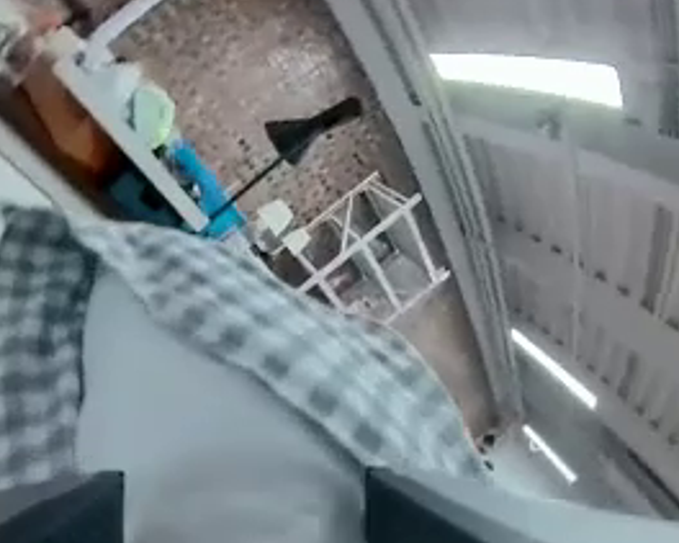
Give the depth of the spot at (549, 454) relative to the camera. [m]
~5.21 m.
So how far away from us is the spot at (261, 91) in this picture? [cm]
~272 cm.
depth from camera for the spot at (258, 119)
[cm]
~280 cm.
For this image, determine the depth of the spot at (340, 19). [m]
~2.73 m.
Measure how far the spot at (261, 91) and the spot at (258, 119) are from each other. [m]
~0.21 m.
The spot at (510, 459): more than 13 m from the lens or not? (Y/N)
N.
